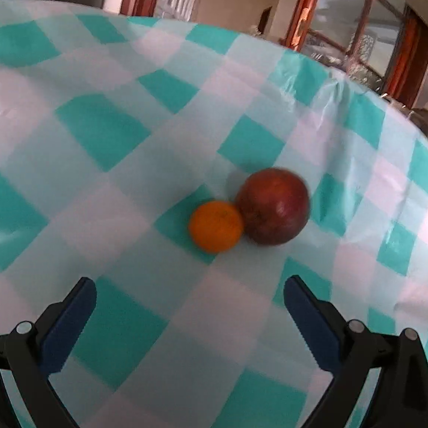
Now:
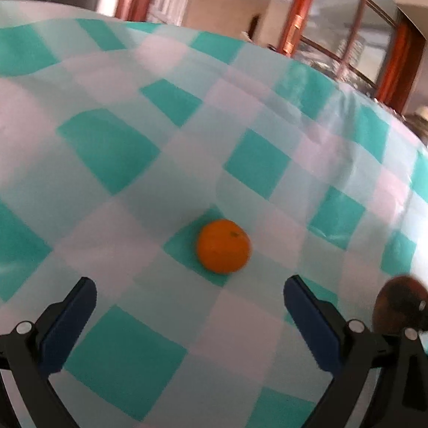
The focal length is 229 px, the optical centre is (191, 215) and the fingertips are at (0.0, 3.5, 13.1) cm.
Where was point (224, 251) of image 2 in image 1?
[215, 232]
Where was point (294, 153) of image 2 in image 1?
[288, 139]
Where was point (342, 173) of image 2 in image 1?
[337, 160]
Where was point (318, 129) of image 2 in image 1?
[312, 116]
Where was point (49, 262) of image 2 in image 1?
[45, 233]
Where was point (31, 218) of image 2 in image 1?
[30, 192]
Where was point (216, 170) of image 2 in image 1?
[209, 152]
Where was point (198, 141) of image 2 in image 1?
[194, 126]
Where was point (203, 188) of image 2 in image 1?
[196, 169]
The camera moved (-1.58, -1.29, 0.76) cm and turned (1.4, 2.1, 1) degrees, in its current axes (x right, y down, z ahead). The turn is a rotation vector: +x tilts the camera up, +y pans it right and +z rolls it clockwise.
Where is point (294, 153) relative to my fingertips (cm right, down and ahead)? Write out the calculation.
In image 1: (288, 139)
Lens distortion: noticeable, but triangulation still works here
Without the rotation = (288, 139) rotated by (-1.4, -2.1, -1) degrees = (276, 145)
Shift in x = 276 - 294 = -18 px
Pixels from centre = 276 - 191 = 85 px
Depth = (focal length · move right - pixels from centre · move ahead) / shift = (229 · (-1.58) - 85 · 0.76) / (-18) = (-361.82 - 64.6) / (-18) = -426.42 / (-18) = 23.7 cm
Right of the camera ≈ 11.8 cm
Down from the camera ≈ -7.1 cm
From the fingertips = (right, down, depth) - fingertips = (11.8, -7.1, 23.7) - (0.0, 3.5, 13.1) = (11.8, -10.6, 10.6) cm
Is that point where the fingertips would close? no
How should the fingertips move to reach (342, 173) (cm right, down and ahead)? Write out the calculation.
In image 1: (337, 160)
Lens distortion: too large to triangulate
Depth by eye ≈ 21.6 cm
Right of the camera ≈ 17.2 cm
Down from the camera ≈ -4.7 cm
From the fingertips = (right, down, depth) - fingertips = (17.2, -4.7, 21.6) - (0.0, 3.5, 13.1) = (17.2, -8.2, 8.5) cm
Is that point where the fingertips would close? no
